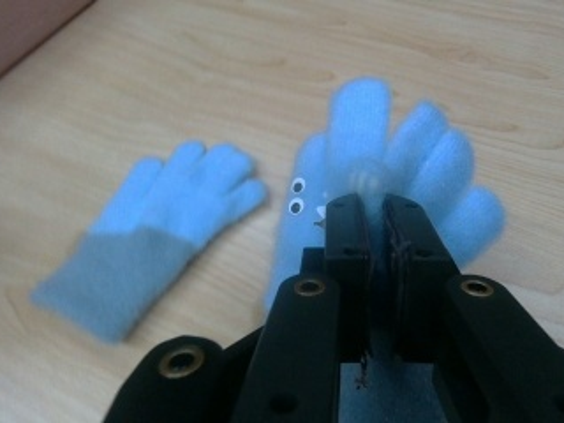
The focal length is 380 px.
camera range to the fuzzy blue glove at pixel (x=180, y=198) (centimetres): 22
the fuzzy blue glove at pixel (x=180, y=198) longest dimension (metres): 0.13
